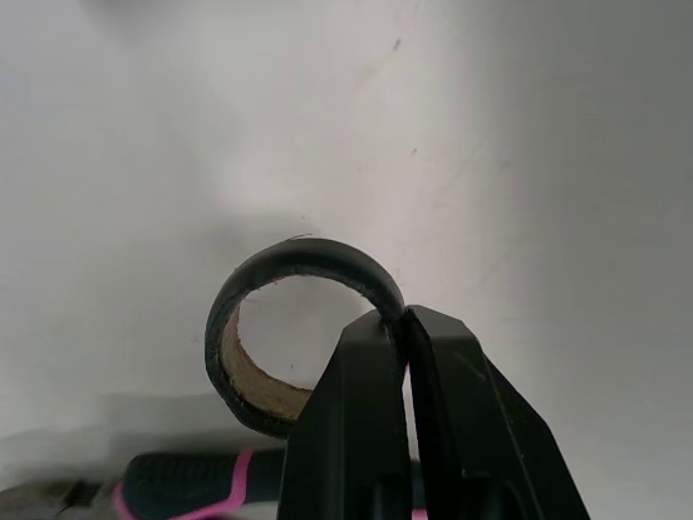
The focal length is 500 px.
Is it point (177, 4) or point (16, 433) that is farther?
point (16, 433)

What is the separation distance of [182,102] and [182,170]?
14 millimetres

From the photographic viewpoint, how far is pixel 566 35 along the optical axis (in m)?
0.09

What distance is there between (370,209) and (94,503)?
113 millimetres

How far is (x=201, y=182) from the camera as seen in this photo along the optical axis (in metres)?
0.11

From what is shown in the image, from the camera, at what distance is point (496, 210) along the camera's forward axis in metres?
0.10

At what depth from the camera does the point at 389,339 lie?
0.274 ft

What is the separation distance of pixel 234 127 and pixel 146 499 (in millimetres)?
98

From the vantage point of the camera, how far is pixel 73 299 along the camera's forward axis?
0.404 ft

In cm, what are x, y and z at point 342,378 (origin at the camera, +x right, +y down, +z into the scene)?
(-0.1, 1.7, 7.2)

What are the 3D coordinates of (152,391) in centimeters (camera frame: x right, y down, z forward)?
(-5.3, 3.6, 13.3)

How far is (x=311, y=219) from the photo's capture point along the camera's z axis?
0.11 meters

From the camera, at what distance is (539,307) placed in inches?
4.41

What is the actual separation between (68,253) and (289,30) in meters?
0.07

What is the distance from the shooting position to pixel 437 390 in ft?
0.23

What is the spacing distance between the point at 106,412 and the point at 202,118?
0.296 feet

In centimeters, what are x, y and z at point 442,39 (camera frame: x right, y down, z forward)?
(1.8, -4.1, 9.2)

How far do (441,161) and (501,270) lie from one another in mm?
28

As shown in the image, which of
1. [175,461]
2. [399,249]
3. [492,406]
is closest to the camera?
[492,406]

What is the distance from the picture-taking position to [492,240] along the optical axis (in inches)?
4.21

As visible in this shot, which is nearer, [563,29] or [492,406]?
[492,406]

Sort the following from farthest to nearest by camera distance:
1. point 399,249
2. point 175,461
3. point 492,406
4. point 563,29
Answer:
point 175,461 > point 399,249 > point 563,29 > point 492,406

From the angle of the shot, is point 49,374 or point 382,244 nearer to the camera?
point 382,244
